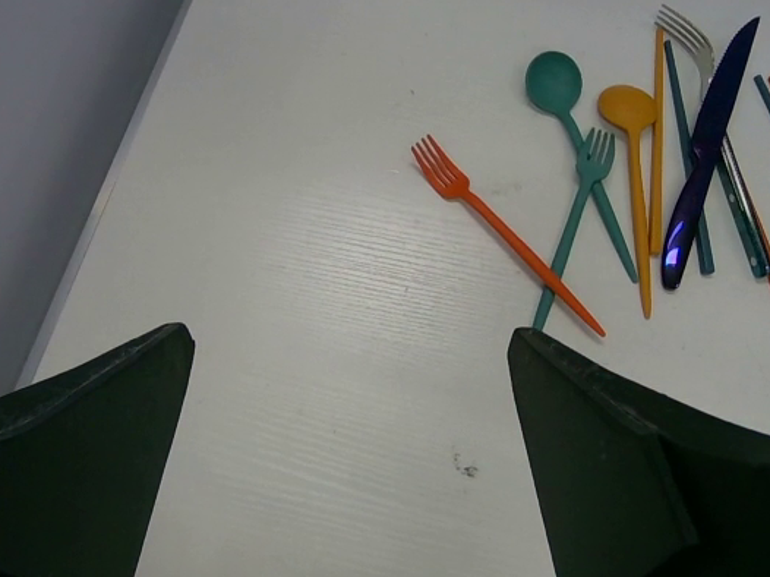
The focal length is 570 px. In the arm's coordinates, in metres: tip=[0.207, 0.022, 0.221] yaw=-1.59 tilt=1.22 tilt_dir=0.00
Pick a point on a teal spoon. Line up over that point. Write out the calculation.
Teal spoon: at (554, 76)
Going straight down, the gripper lands at: (373, 415)
Offset right in the image ≈ 0.129 m
Offset up in the image ≈ 0.236 m
Image right, in the arm's axes = (cos(yaw), sin(yaw)) = (cos(-1.59), sin(-1.59)) = (-0.019, -1.000)
Image up, in the arm's axes = (-sin(yaw), cos(yaw)) = (1.000, -0.019)
Move = offset right * image right + offset up * image up = 0.129 * (-0.019, -1.000) + 0.236 * (1.000, -0.019) = (0.234, -0.133) m
Target = tip + move = (0.207, 0.022) + (0.234, -0.133) = (0.441, -0.111) m
Distance to move = sqrt(0.234^2 + (-0.133)^2) = 0.269 m
Lined up already (within 0.02 m)? 0.269 >= 0.02, so no
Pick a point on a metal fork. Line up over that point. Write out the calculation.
Metal fork: at (677, 25)
Going straight down, the gripper lands at: (373, 415)
Offset right in the image ≈ 0.229 m
Offset up in the image ≈ 0.289 m
Image right, in the arm's axes = (cos(yaw), sin(yaw)) = (cos(-1.59), sin(-1.59)) = (-0.019, -1.000)
Image up, in the arm's axes = (-sin(yaw), cos(yaw)) = (1.000, -0.019)
Move = offset right * image right + offset up * image up = 0.229 * (-0.019, -1.000) + 0.289 * (1.000, -0.019) = (0.285, -0.234) m
Target = tip + move = (0.207, 0.022) + (0.285, -0.234) = (0.492, -0.212) m
Distance to move = sqrt(0.285^2 + (-0.234)^2) = 0.369 m
Lined up already (within 0.02 m)? 0.369 >= 0.02, so no
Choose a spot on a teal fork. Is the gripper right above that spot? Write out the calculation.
Teal fork: at (596, 157)
Going straight down, the gripper lands at: (373, 415)
Offset right in the image ≈ 0.154 m
Offset up in the image ≈ 0.174 m
Image right, in the arm's axes = (cos(yaw), sin(yaw)) = (cos(-1.59), sin(-1.59)) = (-0.019, -1.000)
Image up, in the arm's axes = (-sin(yaw), cos(yaw)) = (1.000, -0.019)
Move = offset right * image right + offset up * image up = 0.154 * (-0.019, -1.000) + 0.174 * (1.000, -0.019) = (0.171, -0.157) m
Target = tip + move = (0.207, 0.022) + (0.171, -0.157) = (0.378, -0.135) m
Distance to move = sqrt(0.171^2 + (-0.157)^2) = 0.232 m
Lined up (within 0.02 m)? 0.232 >= 0.02, so no
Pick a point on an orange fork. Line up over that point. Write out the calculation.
Orange fork: at (450, 182)
Going straight down, the gripper lands at: (373, 415)
Offset right in the image ≈ 0.052 m
Offset up in the image ≈ 0.157 m
Image right, in the arm's axes = (cos(yaw), sin(yaw)) = (cos(-1.59), sin(-1.59)) = (-0.019, -1.000)
Image up, in the arm's axes = (-sin(yaw), cos(yaw)) = (1.000, -0.019)
Move = offset right * image right + offset up * image up = 0.052 * (-0.019, -1.000) + 0.157 * (1.000, -0.019) = (0.156, -0.055) m
Target = tip + move = (0.207, 0.022) + (0.156, -0.055) = (0.363, -0.033) m
Distance to move = sqrt(0.156^2 + (-0.055)^2) = 0.165 m
Lined up already (within 0.02 m)? 0.165 >= 0.02, so no
